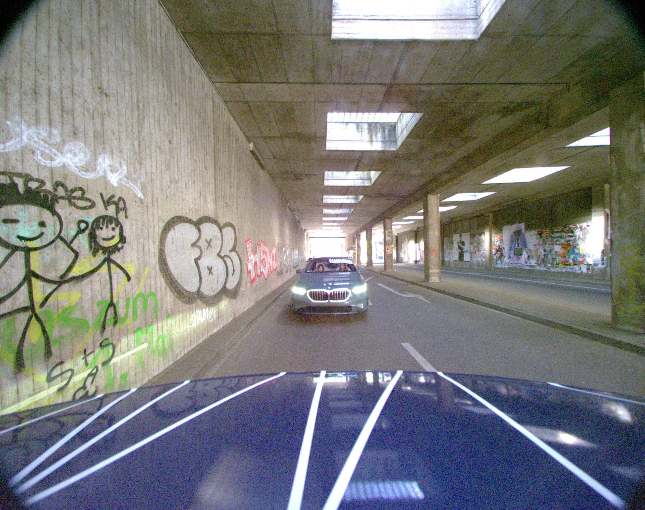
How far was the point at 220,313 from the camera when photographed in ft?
15.4

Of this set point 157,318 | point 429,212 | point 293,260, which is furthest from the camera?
point 293,260

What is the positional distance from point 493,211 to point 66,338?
2192 centimetres

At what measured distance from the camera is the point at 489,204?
16.2m

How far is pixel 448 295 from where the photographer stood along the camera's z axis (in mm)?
7925

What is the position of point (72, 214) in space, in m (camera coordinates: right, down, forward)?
(-2.17, -0.37, 1.95)

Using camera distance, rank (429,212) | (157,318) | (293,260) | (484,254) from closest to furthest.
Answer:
(157,318), (429,212), (293,260), (484,254)

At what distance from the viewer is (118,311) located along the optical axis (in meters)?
2.37

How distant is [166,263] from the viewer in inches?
123

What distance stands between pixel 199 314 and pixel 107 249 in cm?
193

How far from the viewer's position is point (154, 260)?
2875 mm

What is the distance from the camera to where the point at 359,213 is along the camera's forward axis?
18.1m

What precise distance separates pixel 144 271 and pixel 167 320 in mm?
792

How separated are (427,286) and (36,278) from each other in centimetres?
1077

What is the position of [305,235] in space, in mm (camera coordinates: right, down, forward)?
(-2459, -2993, 30397)

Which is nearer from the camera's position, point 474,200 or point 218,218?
point 218,218

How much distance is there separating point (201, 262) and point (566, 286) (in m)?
14.7

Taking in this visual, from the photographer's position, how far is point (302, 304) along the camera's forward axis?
505cm

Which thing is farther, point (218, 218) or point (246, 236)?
point (246, 236)

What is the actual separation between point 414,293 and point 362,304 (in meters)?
4.81

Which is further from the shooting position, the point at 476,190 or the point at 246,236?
the point at 476,190

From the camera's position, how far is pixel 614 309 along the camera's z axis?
3.81m

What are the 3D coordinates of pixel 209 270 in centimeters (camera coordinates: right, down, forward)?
(-216, 24, 428)
